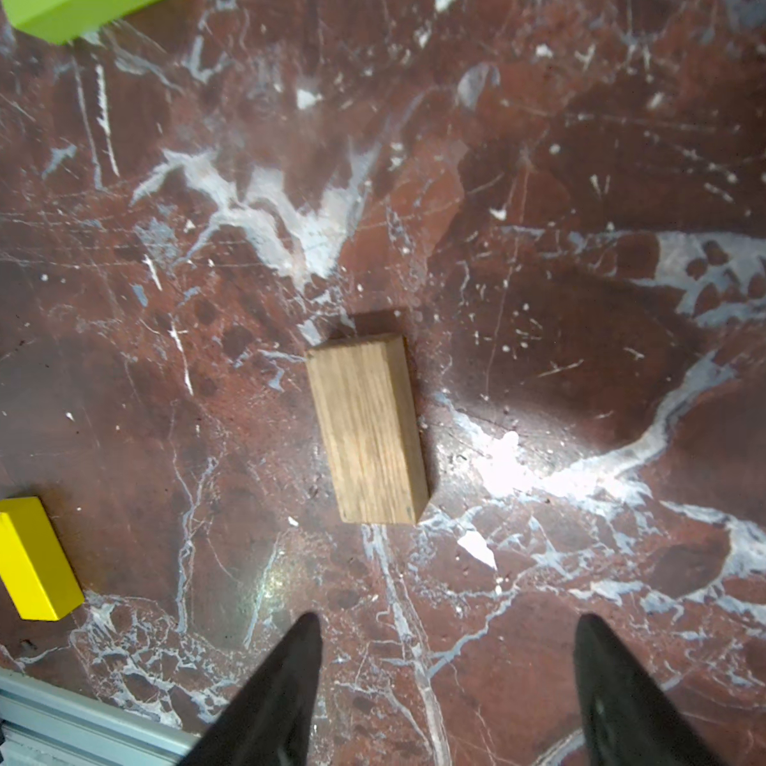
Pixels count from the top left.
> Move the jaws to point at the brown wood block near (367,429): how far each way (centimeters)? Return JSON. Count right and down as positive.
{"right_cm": -2.7, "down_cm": -1.2}
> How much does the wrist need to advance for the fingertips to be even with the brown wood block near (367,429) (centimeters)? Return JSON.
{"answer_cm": 5.8}
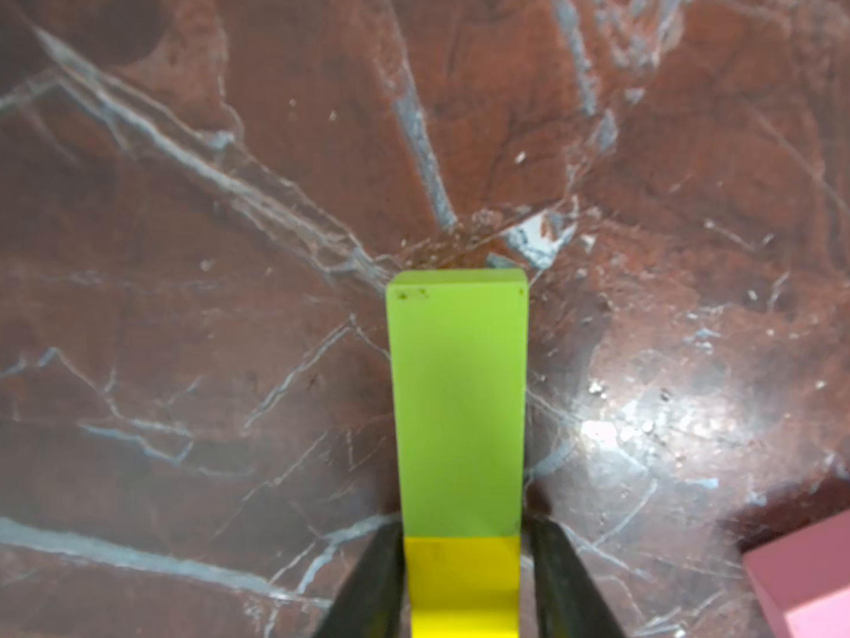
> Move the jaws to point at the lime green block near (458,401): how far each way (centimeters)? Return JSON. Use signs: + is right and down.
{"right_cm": -0.2, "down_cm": -4.3}
